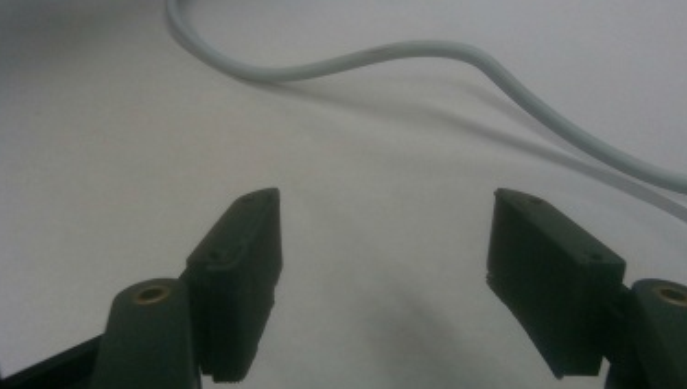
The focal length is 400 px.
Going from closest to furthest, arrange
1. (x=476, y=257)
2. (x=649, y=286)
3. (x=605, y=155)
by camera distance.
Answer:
(x=649, y=286) → (x=476, y=257) → (x=605, y=155)

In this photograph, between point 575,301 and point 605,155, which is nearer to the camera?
point 575,301

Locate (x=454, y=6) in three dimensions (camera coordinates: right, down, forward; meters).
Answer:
(0.071, -0.120, 0.251)

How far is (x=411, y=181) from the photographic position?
0.562 feet

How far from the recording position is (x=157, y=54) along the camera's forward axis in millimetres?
231

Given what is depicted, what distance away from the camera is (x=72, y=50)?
237 millimetres

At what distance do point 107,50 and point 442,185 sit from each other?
0.685 ft

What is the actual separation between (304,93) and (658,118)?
17.3 centimetres

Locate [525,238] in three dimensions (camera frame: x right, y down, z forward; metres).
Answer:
(0.038, 0.009, 0.082)

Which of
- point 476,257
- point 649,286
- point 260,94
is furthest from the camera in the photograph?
point 260,94

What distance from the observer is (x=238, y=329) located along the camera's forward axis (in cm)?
7.0

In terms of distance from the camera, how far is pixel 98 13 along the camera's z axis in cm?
26.2

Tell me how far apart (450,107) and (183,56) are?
15.3 centimetres

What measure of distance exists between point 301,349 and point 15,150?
0.553 ft

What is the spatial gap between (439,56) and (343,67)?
0.178 ft

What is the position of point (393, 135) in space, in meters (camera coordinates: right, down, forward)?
(0.023, -0.028, 0.187)

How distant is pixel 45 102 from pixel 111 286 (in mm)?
125

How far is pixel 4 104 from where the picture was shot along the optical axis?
21.1 cm

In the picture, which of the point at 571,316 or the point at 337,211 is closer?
the point at 571,316

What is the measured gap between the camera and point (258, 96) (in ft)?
0.68

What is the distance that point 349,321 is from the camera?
13.8 centimetres

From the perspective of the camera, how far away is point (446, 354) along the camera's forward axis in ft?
0.43

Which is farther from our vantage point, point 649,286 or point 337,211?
point 337,211
